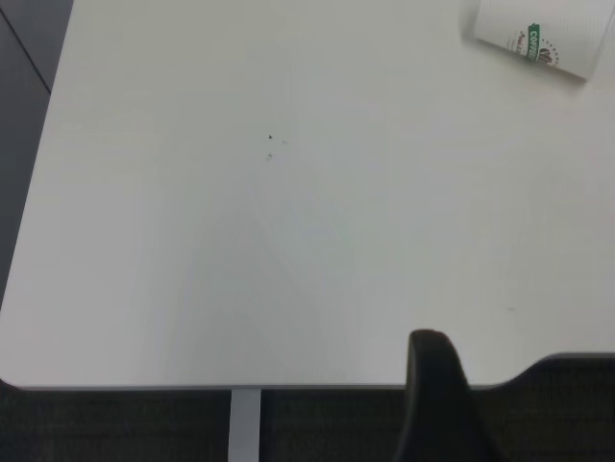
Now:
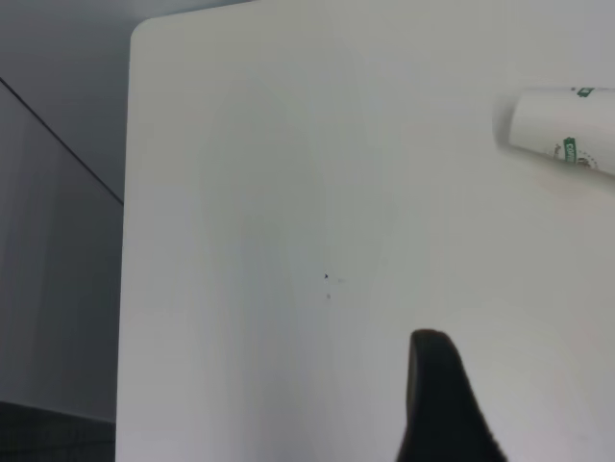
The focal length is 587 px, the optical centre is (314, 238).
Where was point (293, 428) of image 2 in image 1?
[211, 277]
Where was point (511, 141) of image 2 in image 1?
[476, 33]
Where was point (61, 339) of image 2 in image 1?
out of view
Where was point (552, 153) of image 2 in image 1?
[515, 44]
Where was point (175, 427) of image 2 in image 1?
[80, 263]
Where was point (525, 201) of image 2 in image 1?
[482, 94]
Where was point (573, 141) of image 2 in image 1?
[537, 27]
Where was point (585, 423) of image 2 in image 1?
[516, 300]
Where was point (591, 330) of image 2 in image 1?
[532, 216]
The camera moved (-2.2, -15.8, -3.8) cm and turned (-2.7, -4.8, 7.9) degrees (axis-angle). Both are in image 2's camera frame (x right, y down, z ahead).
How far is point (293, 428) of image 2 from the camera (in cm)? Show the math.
Match in image 1: (211, 277)
Lens distortion: small
Without the rotation = (211, 277) rotated by (2.7, 4.8, -7.9) degrees = (265, 259)
Disparity in y = 259 - 428 = -169 px
Pixels from centre = 259 - 238 = 21 px
Depth = (focal length * move down - pixels from centre * move ahead) / disparity = (587 * (-15.8) - 21 * (-3.8)) / (-169) = (-9274.6 - (-79.8)) / (-169) = -9194.8 / (-169) = 54.4 cm
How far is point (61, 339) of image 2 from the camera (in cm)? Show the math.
Match in image 1: out of view, so can't triangulate
Depth by eye ≈ 100.0 cm
